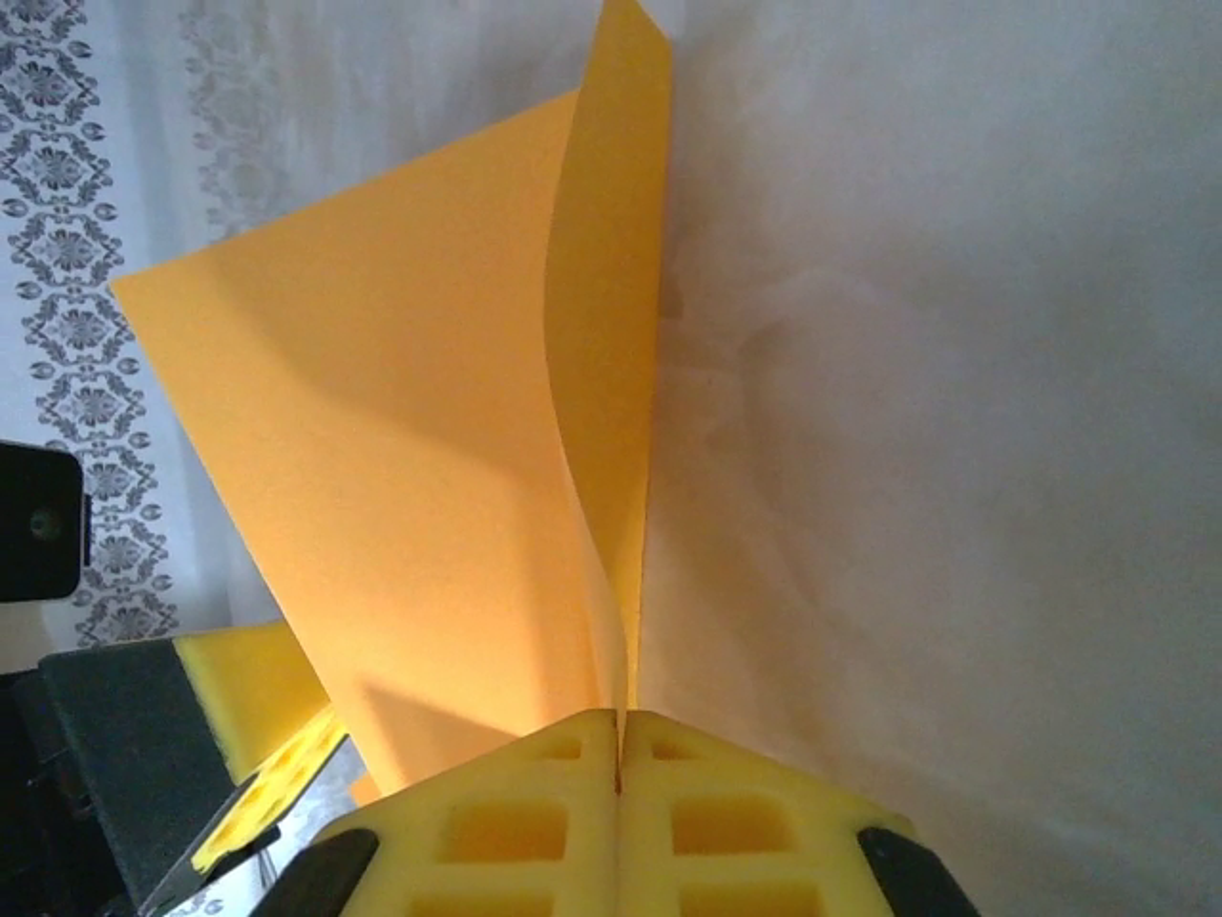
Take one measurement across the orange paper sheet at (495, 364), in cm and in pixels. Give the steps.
Physical size ≈ 7.1 cm
Edge pixels: (390, 172), (637, 624)
Apparent size = √((637 − 390)² + (624 − 172)²) = 515 px
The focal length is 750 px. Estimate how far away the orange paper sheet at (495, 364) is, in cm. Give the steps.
Depth = focal length × physical size ÷ apparent size = 750 × 7.1 ÷ 515 = 10.3 cm
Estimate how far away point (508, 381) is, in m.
0.105
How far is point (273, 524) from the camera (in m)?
0.118
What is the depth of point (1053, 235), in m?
0.061
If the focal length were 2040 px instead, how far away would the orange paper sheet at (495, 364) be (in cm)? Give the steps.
Depth = focal length × physical size ÷ apparent size = 2040 × 7.1 ÷ 515 = 28.1 cm
